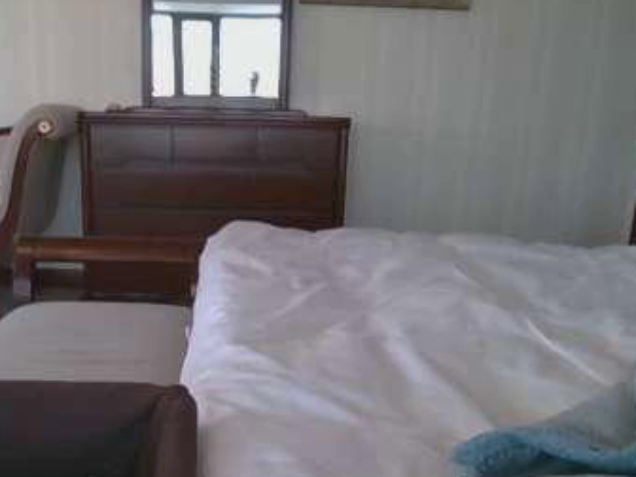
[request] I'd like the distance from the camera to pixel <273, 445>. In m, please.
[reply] 0.59
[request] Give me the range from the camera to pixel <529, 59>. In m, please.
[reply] 3.90
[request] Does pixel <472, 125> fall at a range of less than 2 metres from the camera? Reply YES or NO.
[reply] NO
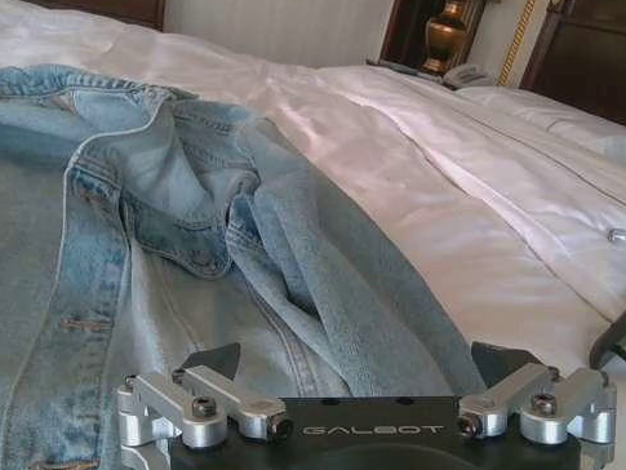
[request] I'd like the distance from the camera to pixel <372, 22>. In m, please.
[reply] 3.75
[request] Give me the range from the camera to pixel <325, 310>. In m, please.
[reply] 0.31
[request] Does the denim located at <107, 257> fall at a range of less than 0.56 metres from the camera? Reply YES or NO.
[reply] YES
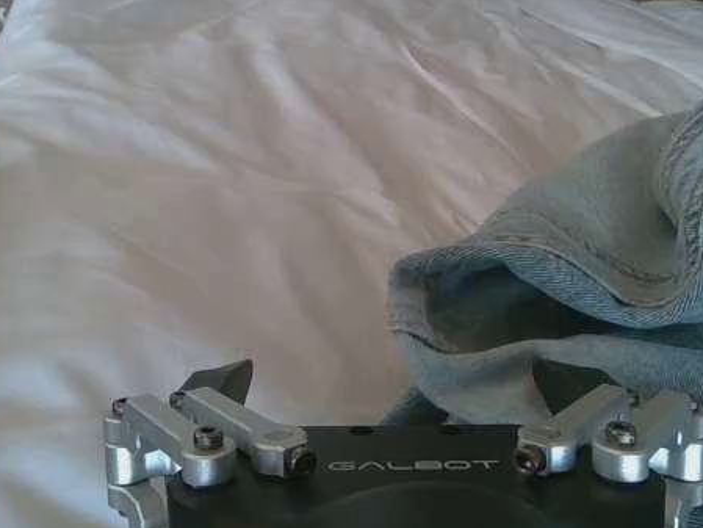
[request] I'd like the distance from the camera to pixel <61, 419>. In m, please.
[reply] 0.22
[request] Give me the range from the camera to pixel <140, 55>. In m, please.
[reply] 0.57
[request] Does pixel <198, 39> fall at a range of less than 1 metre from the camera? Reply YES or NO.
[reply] YES
